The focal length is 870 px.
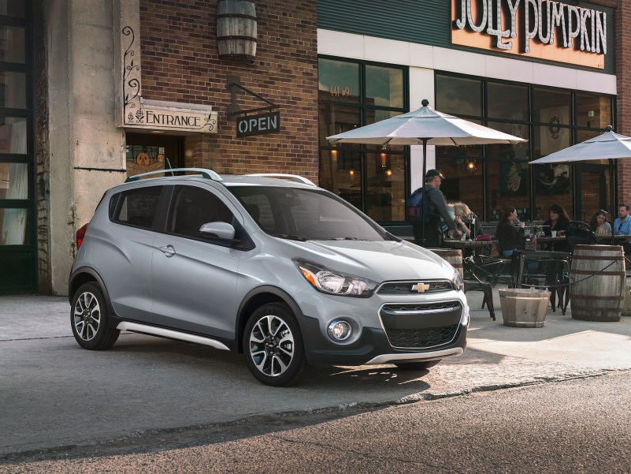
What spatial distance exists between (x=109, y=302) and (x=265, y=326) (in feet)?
6.92

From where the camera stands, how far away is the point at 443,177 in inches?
685

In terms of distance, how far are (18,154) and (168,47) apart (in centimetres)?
287

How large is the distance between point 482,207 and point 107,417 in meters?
13.7

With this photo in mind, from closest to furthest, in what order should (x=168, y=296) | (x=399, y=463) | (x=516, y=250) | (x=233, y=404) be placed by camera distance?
1. (x=399, y=463)
2. (x=233, y=404)
3. (x=168, y=296)
4. (x=516, y=250)

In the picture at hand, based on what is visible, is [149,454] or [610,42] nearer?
[149,454]

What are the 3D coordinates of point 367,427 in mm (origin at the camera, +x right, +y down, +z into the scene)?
(332, 1217, 5536)

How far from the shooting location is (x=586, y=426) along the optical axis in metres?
5.58

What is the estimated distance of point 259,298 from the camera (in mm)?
6841

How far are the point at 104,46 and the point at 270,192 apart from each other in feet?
22.1

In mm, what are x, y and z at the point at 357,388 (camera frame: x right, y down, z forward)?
(328, 1190, 6821)

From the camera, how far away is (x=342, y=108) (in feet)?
53.0

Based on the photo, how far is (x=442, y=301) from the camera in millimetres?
6802

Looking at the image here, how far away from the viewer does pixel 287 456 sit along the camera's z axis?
192 inches

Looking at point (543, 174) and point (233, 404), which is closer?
point (233, 404)

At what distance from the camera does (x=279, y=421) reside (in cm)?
573

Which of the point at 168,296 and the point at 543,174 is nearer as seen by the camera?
the point at 168,296

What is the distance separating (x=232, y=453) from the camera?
493cm

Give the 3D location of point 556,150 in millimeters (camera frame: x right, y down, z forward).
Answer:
(5573, -2003, 20005)

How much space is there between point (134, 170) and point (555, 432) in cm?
993

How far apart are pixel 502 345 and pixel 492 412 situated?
3.30 metres

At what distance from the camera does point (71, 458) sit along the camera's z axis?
4.82 m

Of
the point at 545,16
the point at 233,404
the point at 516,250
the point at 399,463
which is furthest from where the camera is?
the point at 545,16
